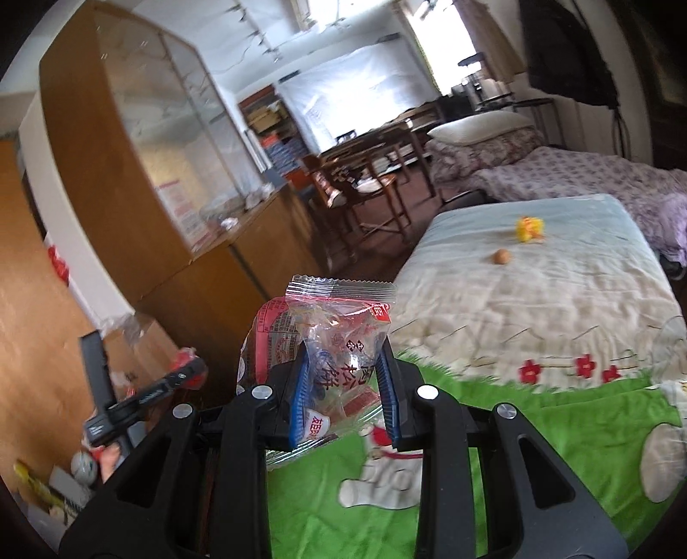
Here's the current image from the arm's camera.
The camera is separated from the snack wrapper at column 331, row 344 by 0.10 m.
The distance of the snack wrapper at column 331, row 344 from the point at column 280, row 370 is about 0.02 m.
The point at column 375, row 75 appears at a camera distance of 2.87 m.
